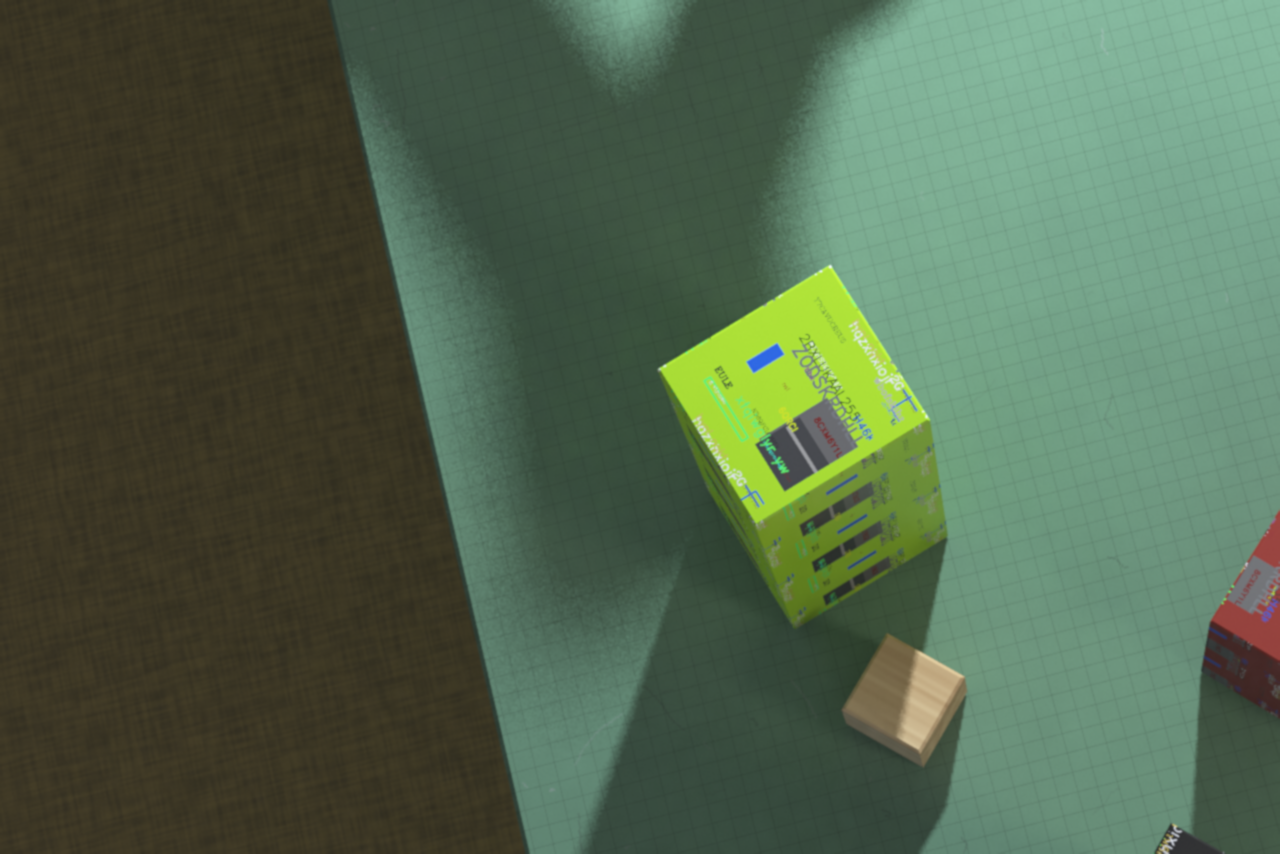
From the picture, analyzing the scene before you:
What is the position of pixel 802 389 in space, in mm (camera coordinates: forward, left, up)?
(1349, -58, 13)

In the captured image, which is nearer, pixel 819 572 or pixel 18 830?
pixel 819 572

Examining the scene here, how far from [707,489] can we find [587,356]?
0.252 ft

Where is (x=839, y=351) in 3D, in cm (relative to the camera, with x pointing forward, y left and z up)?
(135.1, -7.2, 2.7)

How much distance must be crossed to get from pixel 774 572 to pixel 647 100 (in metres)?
0.26

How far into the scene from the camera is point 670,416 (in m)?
1.56

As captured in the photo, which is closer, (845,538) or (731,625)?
(845,538)

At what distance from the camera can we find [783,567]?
4.656 feet

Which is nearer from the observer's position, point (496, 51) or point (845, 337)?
point (845, 337)

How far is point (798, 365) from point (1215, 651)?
220 mm

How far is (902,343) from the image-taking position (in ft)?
5.09

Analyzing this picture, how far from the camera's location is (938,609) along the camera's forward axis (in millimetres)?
1523

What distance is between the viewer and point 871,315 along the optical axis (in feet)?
5.11

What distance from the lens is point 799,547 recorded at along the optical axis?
1405 millimetres

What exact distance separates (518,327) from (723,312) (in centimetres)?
8.6

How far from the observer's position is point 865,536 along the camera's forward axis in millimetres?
1449

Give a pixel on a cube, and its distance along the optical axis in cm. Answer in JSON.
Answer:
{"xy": [904, 700], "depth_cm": 148.0}

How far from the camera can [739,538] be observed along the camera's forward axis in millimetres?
1529
